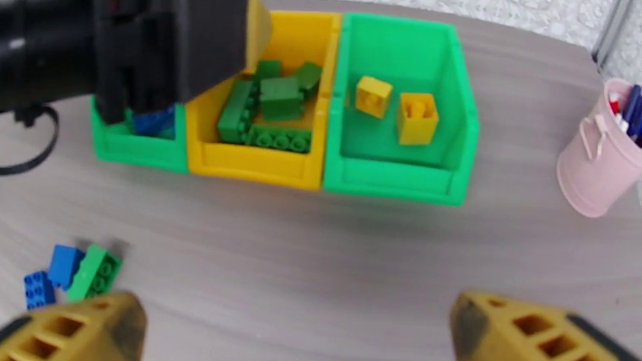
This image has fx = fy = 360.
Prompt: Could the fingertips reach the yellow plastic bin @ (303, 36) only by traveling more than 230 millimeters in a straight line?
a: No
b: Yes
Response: b: Yes

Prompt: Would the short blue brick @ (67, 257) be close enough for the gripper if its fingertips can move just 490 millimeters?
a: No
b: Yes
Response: b: Yes

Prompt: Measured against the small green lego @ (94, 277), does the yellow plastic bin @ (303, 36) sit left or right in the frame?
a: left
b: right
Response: b: right

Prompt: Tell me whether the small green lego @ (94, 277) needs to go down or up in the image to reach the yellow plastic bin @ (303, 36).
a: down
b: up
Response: b: up

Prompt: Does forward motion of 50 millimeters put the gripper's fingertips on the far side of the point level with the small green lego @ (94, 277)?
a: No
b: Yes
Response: a: No

